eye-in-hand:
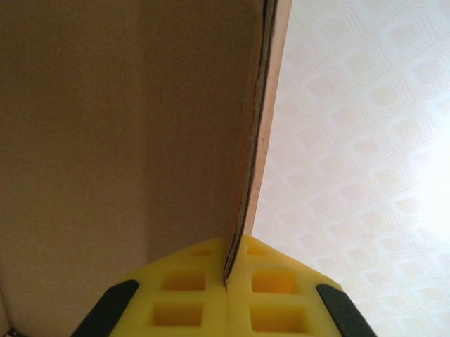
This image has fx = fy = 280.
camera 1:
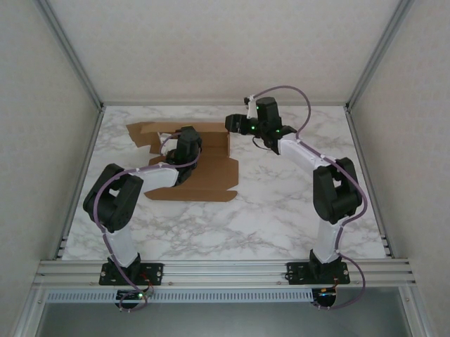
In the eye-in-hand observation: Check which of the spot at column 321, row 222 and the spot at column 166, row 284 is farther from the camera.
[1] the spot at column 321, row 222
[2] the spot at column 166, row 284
[1]
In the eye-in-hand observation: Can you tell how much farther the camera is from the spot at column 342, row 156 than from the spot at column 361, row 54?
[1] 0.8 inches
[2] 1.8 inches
[2]
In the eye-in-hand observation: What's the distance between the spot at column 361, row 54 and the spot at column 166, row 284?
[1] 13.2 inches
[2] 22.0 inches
[1]
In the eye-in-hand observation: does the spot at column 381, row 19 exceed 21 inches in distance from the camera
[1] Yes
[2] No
[2]
